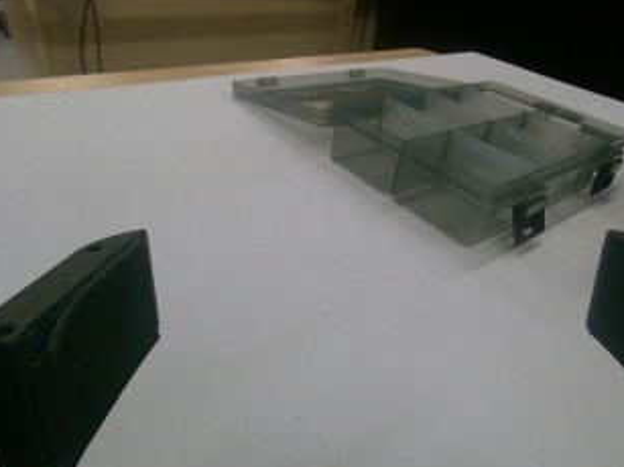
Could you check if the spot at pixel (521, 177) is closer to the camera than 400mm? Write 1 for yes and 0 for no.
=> 1
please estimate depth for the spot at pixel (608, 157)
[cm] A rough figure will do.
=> 31cm from the camera.
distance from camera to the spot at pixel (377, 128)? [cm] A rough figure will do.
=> Its depth is about 27cm.
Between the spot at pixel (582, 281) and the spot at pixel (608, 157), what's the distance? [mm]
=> Just about 122mm.
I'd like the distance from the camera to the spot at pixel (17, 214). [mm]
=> About 230mm.
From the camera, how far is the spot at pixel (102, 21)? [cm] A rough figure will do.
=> That's 138cm.
